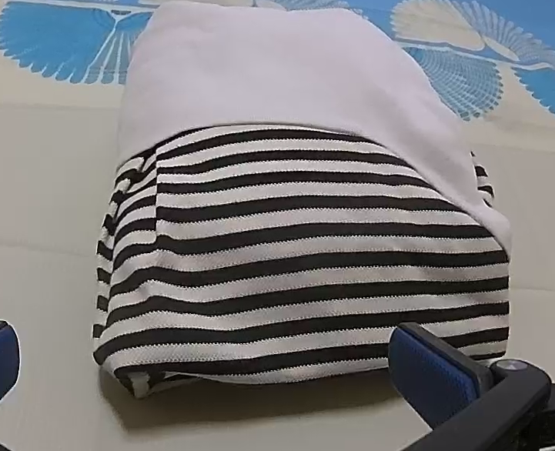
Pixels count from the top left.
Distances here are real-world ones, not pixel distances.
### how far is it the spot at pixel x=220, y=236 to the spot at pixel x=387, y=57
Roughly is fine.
Going straight from the spot at pixel x=220, y=236 to the spot at pixel x=387, y=57 covers 8 inches.

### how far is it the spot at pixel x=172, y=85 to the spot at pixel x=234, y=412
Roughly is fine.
Going straight from the spot at pixel x=172, y=85 to the spot at pixel x=234, y=412 covers 8 inches.

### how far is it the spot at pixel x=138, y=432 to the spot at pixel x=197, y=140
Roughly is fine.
Going straight from the spot at pixel x=138, y=432 to the spot at pixel x=197, y=140 covers 7 inches.

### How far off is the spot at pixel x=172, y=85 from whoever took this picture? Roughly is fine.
From the lens, the spot at pixel x=172, y=85 is about 14 inches away.

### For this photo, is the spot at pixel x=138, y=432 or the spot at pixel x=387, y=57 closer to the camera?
Measured from the camera, the closer of the spot at pixel x=138, y=432 and the spot at pixel x=387, y=57 is the spot at pixel x=138, y=432.

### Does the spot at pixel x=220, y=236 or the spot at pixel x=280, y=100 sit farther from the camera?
Comparing the spot at pixel x=280, y=100 and the spot at pixel x=220, y=236, the more distant object is the spot at pixel x=280, y=100.

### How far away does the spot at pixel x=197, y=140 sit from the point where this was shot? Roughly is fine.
From the viewpoint of this photo, the spot at pixel x=197, y=140 is 13 inches away.

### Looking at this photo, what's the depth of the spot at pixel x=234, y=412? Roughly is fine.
The spot at pixel x=234, y=412 has a depth from the camera of 12 inches.

